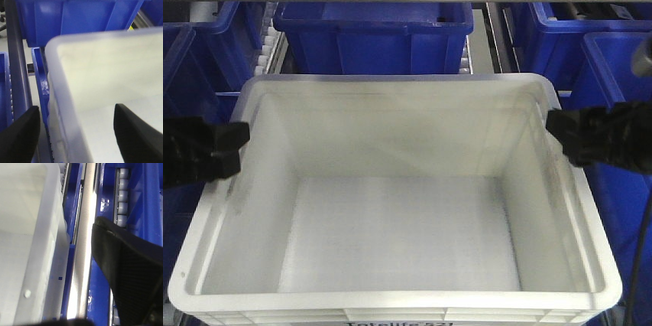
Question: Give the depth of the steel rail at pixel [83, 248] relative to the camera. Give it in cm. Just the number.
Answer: 35.2

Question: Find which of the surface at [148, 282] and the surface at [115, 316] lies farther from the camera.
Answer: surface at [115, 316]

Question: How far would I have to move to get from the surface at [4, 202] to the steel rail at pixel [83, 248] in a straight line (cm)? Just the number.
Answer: 17.3

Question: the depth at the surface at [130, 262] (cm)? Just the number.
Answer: 8.2

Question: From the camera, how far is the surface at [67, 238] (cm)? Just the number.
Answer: 33.9

